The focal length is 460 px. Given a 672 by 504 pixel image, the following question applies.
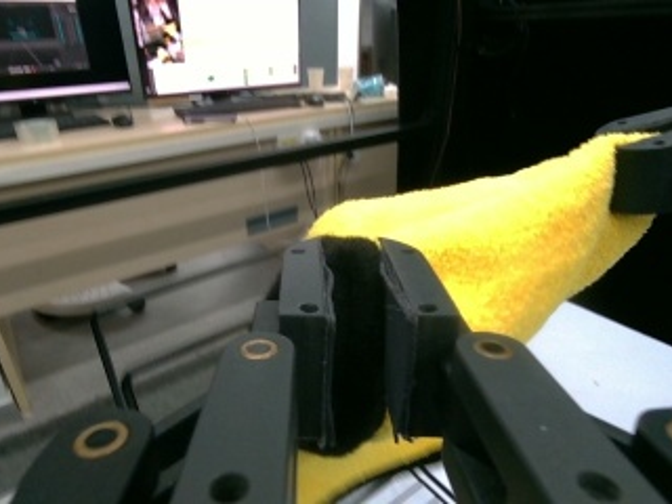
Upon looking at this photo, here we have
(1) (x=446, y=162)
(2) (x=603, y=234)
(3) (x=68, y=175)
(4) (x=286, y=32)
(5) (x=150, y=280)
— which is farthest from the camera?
(5) (x=150, y=280)

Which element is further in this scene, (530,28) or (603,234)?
(530,28)

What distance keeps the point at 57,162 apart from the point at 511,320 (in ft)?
4.000

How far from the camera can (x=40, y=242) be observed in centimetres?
116.3

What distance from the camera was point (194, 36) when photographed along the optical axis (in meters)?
1.538

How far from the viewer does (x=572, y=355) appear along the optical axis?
0.590m

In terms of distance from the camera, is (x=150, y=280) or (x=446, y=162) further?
(x=150, y=280)

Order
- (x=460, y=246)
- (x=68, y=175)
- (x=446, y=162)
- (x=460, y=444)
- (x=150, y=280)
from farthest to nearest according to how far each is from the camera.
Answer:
(x=150, y=280)
(x=446, y=162)
(x=68, y=175)
(x=460, y=246)
(x=460, y=444)

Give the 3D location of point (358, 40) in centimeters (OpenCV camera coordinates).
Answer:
(20.5, -204.5, 442.8)

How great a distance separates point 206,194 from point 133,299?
58.4cm

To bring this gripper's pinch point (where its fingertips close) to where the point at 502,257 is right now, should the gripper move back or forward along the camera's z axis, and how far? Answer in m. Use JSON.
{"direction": "forward", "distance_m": 0.028}

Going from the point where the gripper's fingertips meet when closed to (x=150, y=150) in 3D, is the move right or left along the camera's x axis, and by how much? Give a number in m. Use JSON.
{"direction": "left", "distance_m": 0.513}

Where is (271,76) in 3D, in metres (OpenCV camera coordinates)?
(-0.249, -0.675, 1.737)

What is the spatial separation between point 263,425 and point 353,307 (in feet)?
0.150

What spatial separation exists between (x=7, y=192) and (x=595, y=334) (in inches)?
48.78

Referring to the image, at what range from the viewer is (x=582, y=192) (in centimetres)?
14.8

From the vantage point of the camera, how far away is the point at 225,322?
66.87 inches

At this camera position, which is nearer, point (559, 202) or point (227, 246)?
point (559, 202)

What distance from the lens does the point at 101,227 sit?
4.117 ft

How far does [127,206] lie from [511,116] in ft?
3.974

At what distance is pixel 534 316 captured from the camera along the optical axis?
0.494ft

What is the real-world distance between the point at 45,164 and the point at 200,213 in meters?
0.473

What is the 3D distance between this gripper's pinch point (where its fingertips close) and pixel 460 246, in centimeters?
3.8

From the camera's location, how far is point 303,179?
1647 mm

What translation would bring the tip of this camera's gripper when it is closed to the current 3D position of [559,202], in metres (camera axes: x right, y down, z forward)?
(0.068, -0.023, 0.033)

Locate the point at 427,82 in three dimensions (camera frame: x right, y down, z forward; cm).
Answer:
(27.6, -51.6, 141.2)

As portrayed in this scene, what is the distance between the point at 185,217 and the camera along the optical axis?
1409 millimetres
